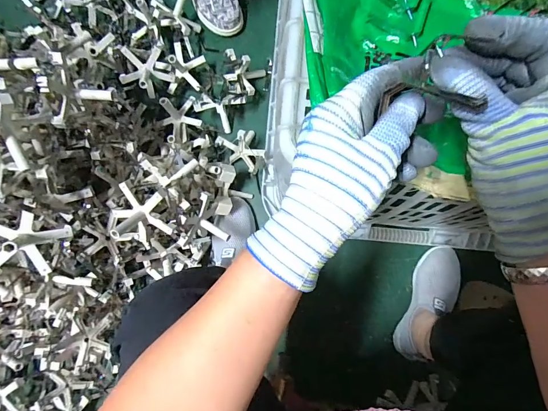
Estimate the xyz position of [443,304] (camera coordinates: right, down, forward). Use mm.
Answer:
(321, 187, 604)

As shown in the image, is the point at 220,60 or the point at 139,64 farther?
the point at 220,60

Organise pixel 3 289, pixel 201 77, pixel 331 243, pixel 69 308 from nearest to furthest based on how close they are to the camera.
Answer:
pixel 331 243 < pixel 3 289 < pixel 69 308 < pixel 201 77

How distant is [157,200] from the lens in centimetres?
52.7

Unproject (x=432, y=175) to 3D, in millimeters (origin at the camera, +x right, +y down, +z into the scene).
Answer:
(147, -28, 297)

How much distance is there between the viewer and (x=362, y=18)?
0.342 m

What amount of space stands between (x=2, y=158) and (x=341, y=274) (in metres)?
0.607

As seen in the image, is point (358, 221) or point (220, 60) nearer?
point (358, 221)

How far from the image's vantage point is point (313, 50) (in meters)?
0.315

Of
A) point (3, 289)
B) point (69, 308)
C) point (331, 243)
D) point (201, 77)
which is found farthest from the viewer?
point (201, 77)

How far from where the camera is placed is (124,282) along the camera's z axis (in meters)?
0.639

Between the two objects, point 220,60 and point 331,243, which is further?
point 220,60

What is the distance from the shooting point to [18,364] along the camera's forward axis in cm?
65.5

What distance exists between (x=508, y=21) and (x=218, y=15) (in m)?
0.684

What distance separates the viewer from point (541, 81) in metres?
0.185

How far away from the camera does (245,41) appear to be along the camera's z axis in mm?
770

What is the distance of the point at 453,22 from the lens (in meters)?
0.339

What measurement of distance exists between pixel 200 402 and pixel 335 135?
18.2 cm

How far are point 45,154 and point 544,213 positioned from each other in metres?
0.643

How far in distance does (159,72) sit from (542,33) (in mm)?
682

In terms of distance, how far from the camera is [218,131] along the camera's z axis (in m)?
0.758

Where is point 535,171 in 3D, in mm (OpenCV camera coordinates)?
(156, -20, 189)

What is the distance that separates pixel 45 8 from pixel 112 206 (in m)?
0.587
